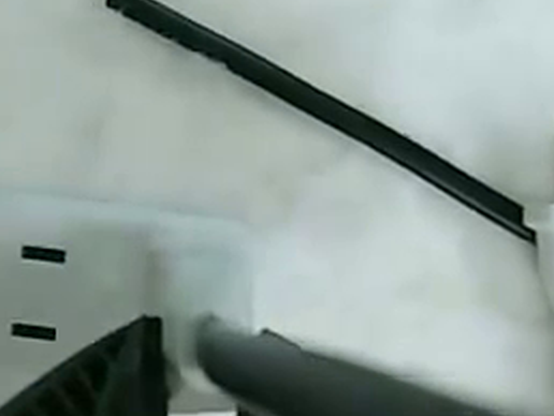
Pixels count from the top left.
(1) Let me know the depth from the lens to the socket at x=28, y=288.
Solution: Around 155mm
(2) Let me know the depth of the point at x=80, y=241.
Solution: Around 155mm
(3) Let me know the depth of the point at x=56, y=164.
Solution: Around 168mm
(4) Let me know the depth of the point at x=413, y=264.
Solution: Around 169mm
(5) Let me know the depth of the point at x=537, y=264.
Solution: Around 169mm
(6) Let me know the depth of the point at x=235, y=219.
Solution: Around 168mm
